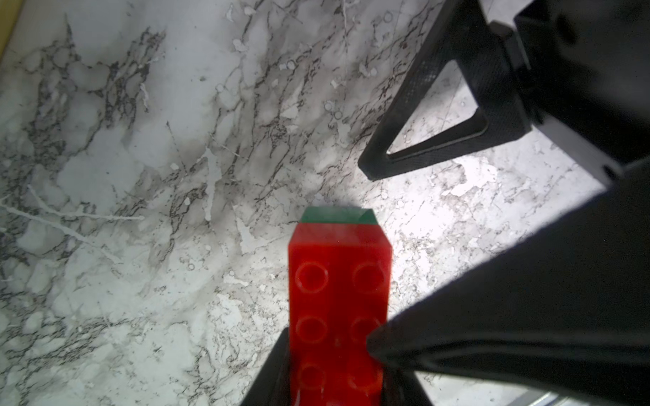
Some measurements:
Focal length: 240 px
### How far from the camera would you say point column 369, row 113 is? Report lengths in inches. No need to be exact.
6 inches.

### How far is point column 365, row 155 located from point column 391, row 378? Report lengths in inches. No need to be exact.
4 inches.

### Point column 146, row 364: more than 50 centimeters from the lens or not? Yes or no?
No.

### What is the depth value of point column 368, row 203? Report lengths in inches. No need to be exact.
6 inches.

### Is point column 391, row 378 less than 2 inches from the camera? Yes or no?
No.

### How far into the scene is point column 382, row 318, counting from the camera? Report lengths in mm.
70 millimeters.

